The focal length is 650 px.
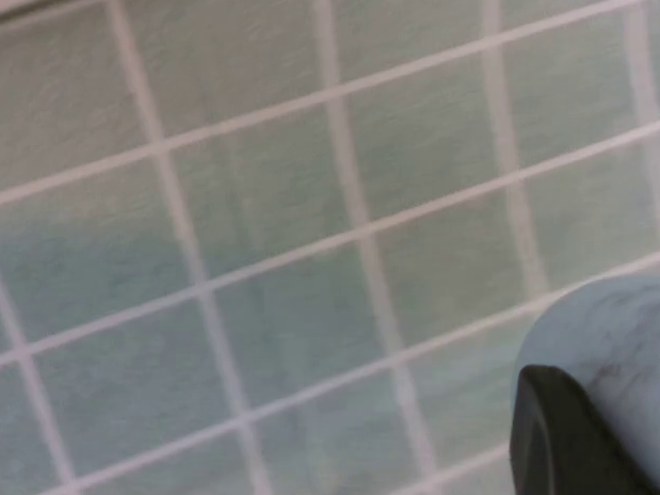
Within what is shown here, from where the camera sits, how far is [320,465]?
202 millimetres

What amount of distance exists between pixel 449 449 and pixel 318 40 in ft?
0.441

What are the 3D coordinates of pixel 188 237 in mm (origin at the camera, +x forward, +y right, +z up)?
(181, -39, 3)

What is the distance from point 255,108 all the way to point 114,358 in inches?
3.18

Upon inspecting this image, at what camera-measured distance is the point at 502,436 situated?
21.5cm

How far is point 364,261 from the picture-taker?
19.7cm

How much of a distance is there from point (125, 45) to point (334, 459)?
0.135m

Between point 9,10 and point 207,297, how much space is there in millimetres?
91

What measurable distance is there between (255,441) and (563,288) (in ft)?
0.363

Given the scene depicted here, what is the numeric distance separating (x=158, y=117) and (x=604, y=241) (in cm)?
14.6

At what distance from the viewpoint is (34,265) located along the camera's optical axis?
0.172 metres

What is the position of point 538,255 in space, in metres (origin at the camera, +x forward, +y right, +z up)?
(0.211, 0.068, -0.003)

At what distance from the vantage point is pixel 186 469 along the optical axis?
192mm

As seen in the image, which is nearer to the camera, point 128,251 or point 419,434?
point 128,251

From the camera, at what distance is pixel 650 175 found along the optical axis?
216mm

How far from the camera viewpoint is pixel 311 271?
19.3 centimetres

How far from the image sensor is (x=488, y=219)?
20.5 cm

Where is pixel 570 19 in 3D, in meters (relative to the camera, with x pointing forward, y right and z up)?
(0.201, 0.074, 0.070)

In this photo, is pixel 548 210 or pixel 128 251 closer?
pixel 128 251

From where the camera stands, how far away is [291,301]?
193mm
